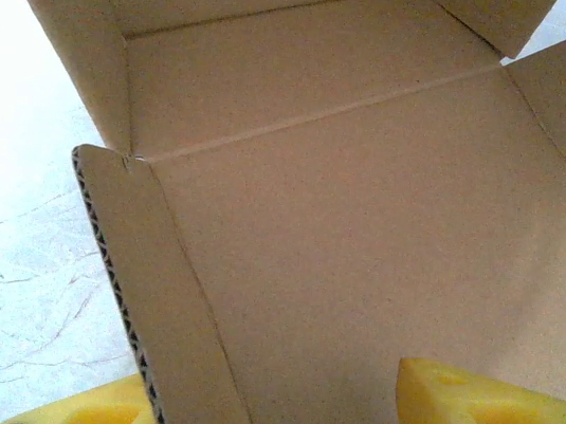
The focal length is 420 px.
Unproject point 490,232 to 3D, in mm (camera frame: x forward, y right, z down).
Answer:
(149, 76, 7)

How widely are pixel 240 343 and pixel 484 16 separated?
0.158m

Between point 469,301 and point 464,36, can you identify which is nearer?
point 469,301

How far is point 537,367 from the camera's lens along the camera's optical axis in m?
0.135

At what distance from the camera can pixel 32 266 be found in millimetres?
149

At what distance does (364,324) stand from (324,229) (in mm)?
35

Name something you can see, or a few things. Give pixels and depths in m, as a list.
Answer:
- paper box (368, 235): 0.147 m

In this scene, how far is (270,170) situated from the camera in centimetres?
15.2

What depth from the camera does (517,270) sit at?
0.477 ft

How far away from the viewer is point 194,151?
0.152m

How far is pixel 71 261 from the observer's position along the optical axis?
0.149 metres

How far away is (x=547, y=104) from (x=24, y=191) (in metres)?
0.202

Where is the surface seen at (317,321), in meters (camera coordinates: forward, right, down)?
(0.136, 0.012, 0.036)

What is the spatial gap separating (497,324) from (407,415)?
7.3cm

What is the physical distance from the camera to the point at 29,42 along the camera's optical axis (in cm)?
17.5

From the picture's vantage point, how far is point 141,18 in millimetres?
155

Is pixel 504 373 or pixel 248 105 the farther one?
pixel 248 105
